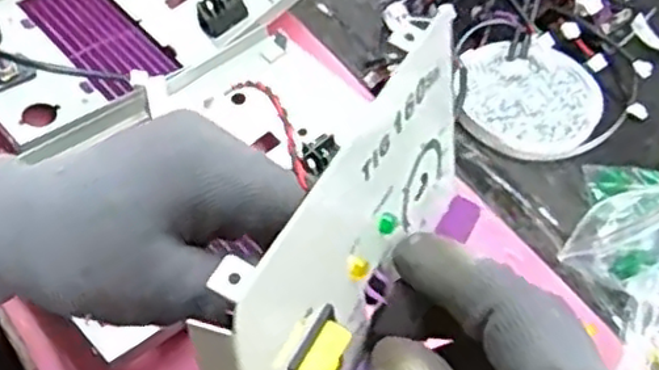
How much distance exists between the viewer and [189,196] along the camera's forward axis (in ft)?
0.809

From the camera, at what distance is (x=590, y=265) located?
48.1cm

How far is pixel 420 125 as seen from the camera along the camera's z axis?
10.16 inches

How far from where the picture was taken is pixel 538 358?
21.6 cm

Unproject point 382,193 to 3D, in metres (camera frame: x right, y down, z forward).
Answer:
(0.016, 0.003, 0.241)

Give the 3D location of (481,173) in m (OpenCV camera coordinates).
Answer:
(0.099, -0.006, 0.532)

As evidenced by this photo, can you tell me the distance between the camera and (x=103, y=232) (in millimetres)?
246

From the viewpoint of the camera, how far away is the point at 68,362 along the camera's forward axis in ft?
1.339

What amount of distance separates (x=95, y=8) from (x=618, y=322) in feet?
1.381

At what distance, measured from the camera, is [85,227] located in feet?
0.809

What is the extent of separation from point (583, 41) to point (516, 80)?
6.1cm

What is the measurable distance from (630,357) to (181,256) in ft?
0.953

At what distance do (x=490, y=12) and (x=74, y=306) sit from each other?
0.443m

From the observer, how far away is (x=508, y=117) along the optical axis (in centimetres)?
56.0

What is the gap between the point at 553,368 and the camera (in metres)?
0.213

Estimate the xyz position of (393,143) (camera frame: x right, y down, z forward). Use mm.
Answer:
(18, -12, 238)
